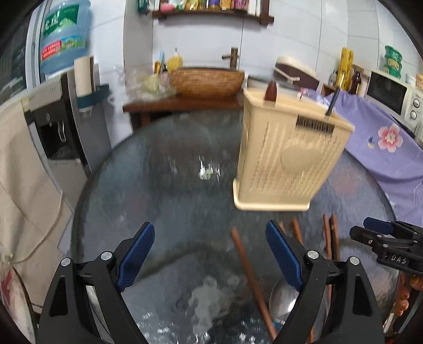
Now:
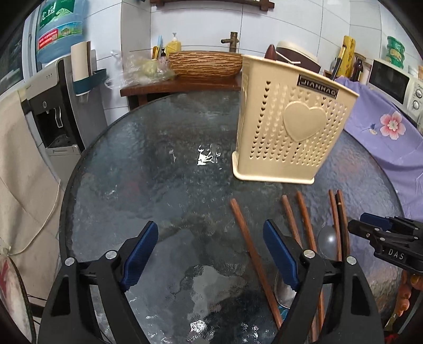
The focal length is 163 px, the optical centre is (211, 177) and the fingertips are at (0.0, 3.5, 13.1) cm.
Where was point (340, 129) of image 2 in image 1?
[336, 158]
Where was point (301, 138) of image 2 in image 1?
[298, 170]
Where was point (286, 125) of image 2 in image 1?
[284, 160]
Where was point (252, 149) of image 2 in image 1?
[252, 181]
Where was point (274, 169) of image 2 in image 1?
[272, 198]
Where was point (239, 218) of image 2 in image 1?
[239, 246]
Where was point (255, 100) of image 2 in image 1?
[256, 140]
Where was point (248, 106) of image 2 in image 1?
[249, 145]
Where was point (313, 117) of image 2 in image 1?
[310, 152]
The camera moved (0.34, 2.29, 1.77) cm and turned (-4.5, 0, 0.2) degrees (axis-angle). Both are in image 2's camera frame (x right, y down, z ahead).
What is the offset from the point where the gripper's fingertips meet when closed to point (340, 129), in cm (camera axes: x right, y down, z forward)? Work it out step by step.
Match in image 1: (336, 158)
Lens distortion: too large to triangulate
Depth by eye ≈ 14.7 cm
Right of the camera ≈ 16.1 cm
Down from the camera ≈ -6.1 cm
From the fingertips = (right, down, depth) − fingertips = (16.1, -6.1, 14.7) − (0.0, 3.5, 13.1) = (16.1, -9.6, 1.6) cm
Between the fingers? no
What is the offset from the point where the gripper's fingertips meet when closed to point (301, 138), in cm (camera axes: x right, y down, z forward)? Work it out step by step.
Match in image 1: (298, 170)
Lens distortion: too large to triangulate
Depth by eye ≈ 16.5 cm
Right of the camera ≈ 10.6 cm
Down from the camera ≈ -4.6 cm
From the fingertips = (right, down, depth) − fingertips = (10.6, -4.6, 16.5) − (0.0, 3.5, 13.1) = (10.6, -8.1, 3.4) cm
Between the fingers? no
